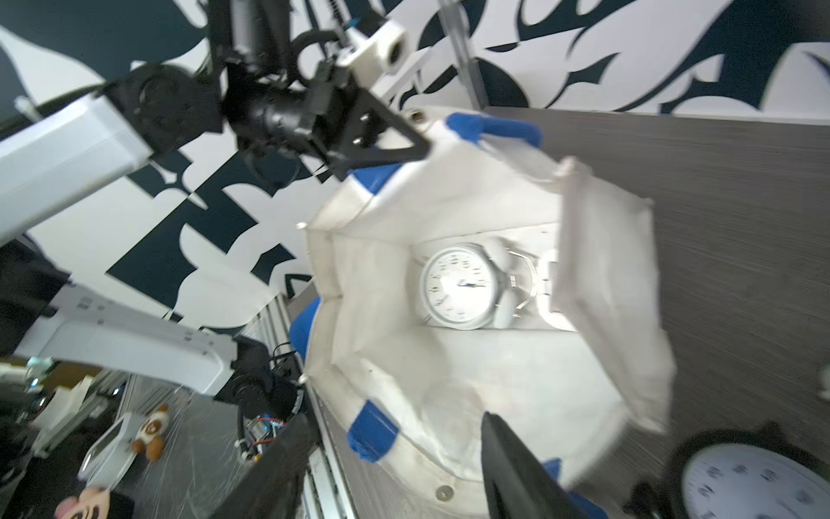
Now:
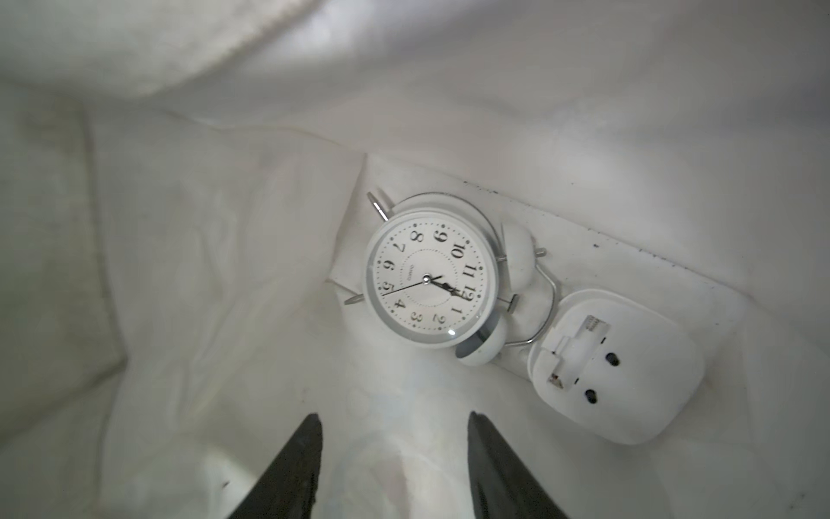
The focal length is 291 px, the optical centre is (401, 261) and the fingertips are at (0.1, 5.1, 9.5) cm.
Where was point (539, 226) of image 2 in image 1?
[511, 233]
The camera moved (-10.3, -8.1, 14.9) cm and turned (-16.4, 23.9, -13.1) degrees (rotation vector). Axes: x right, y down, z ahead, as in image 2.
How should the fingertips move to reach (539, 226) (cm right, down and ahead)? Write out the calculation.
Match in image 1: (511, 233)
Lens distortion: small
Corrected for the turn = (511, 233) rotated by (16.4, -23.9, 13.1) degrees = (401, 161)
Shift in x = 401 − 539 = -138 px
Pixels from centre = 401 − 401 = 0 px
Depth = (focal length × move right − pixels from centre × move ahead) / shift = (291 × (-10.3) − 0 × 14.9) / (-138) = (-2997.3 − 0) / (-138) = -2997.3 / (-138) = 21.7 cm
Right of the camera = (x − centre x) × depth / focal length = (539 − 401) × 21.7 / 291 = 10.3 cm
Down from the camera = (y − centre y) × depth / focal length = (226 − 261) × 21.7 / 291 = -2.6 cm
From the fingertips = (right, down, depth) − fingertips = (10.3, -2.6, 21.7) − (0.1, 5.1, 9.5) = (10.2, -7.7, 12.2) cm
Between the fingers? no
